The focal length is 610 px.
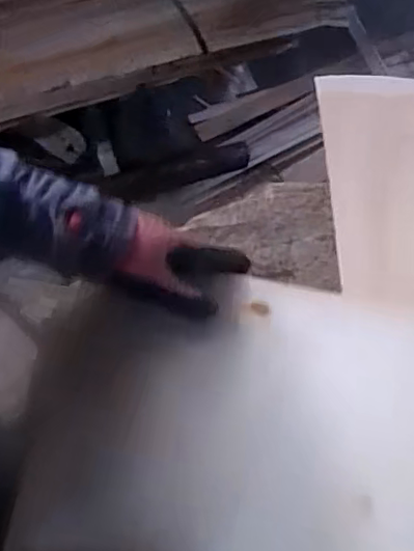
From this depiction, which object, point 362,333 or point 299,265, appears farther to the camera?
point 299,265

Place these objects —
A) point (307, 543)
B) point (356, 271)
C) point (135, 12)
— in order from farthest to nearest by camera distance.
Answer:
point (135, 12)
point (356, 271)
point (307, 543)

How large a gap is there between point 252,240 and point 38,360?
0.22 metres

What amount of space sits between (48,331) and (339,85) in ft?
1.35

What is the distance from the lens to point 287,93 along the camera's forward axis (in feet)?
4.78

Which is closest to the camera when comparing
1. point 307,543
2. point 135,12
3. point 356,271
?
point 307,543

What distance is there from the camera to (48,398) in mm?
446

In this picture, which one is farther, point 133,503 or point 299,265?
point 299,265

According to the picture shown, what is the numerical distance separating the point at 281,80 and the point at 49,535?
48.24 inches

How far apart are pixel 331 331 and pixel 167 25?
1.984 ft

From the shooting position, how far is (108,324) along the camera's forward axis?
1.493 ft

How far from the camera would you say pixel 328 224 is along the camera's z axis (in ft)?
1.87

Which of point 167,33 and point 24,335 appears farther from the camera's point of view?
point 167,33

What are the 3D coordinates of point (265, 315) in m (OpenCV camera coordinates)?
(0.044, 0.027, 0.487)

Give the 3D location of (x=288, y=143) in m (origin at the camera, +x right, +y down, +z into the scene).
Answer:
(0.201, -0.326, 1.470)

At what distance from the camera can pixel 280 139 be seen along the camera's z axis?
1.48 m

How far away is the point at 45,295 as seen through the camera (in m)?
0.44

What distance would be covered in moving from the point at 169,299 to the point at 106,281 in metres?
0.05

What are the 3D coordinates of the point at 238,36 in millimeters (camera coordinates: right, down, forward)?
(54, -407, 990)

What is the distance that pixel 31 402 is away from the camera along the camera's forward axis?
44.4cm

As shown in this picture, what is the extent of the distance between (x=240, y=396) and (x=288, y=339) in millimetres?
55

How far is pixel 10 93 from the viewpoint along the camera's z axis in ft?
2.90

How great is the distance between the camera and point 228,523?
43.6 cm
